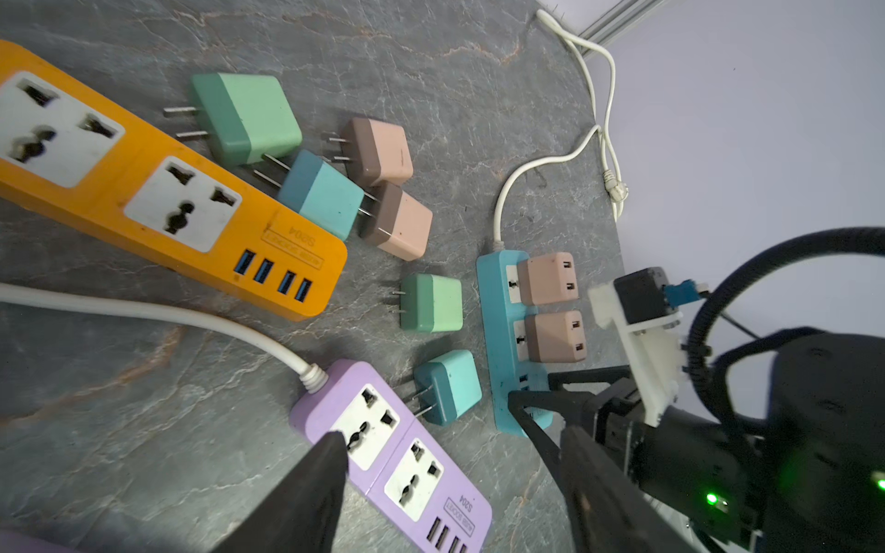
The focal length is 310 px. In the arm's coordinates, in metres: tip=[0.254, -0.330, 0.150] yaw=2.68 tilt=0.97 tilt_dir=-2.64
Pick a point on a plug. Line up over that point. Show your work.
Plug: at (548, 281)
Going straight down, the gripper lands at: (322, 414)
Offset right in the picture ≈ 0.174 m
Offset up in the picture ≈ 0.091 m
Picture right, in the arm's axes = (cos(yaw), sin(yaw)) = (cos(2.68), sin(2.68)) = (-0.895, 0.445)
Picture up, in the arm's axes = (-sin(yaw), cos(yaw)) = (-0.445, -0.895)
Move = offset right × picture right + offset up × picture up = 0.174 × (-0.895, 0.445) + 0.091 × (-0.445, -0.895) = (-0.196, -0.004) m
Goal = tip + move = (0.254, -0.330) + (-0.196, -0.004) = (0.058, -0.334) m
Length of the move = √((-0.196)² + (-0.004)²) = 0.196 m
Lined up to begin with (within 0.02 m)? 0.196 ≥ 0.02, so no
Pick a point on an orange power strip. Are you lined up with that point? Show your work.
Orange power strip: at (93, 167)
Going straight down, the gripper lands at: (322, 414)
Offset right in the picture ≈ -0.106 m
Offset up in the picture ≈ 0.099 m
Picture right, in the arm's axes = (cos(yaw), sin(yaw)) = (cos(2.68), sin(2.68)) = (-0.895, 0.445)
Picture up, in the arm's axes = (-sin(yaw), cos(yaw)) = (-0.445, -0.895)
Move = offset right × picture right + offset up × picture up = -0.106 × (-0.895, 0.445) + 0.099 × (-0.445, -0.895) = (0.051, -0.136) m
Goal = tip + move = (0.254, -0.330) + (0.051, -0.136) = (0.305, -0.466) m
Length of the move = √(0.051² + (-0.136)²) = 0.145 m
Lined up (within 0.02 m)? 0.145 ≥ 0.02, so no
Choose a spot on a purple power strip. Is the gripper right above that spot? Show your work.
Purple power strip: at (450, 528)
Going straight down, the gripper lands at: (322, 414)
Offset right in the picture ≈ 0.092 m
Offset up in the picture ≈ -0.075 m
Picture right, in the arm's axes = (cos(yaw), sin(yaw)) = (cos(2.68), sin(2.68)) = (-0.895, 0.445)
Picture up, in the arm's axes = (-sin(yaw), cos(yaw)) = (-0.445, -0.895)
Move = offset right × picture right + offset up × picture up = 0.092 × (-0.895, 0.445) + (-0.075) × (-0.445, -0.895) = (-0.049, 0.108) m
Goal = tip + move = (0.254, -0.330) + (-0.049, 0.108) = (0.205, -0.222) m
Length of the move = √((-0.049)² + 0.108²) = 0.119 m
Lined up (within 0.02 m)? 0.119 ≥ 0.02, so no
